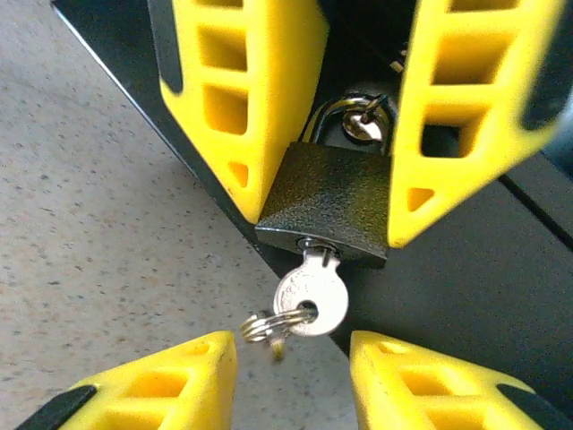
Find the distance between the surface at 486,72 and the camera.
approximately 60 mm
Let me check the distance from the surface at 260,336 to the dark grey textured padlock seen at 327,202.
approximately 37 mm
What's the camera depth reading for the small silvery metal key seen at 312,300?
approximately 81 mm
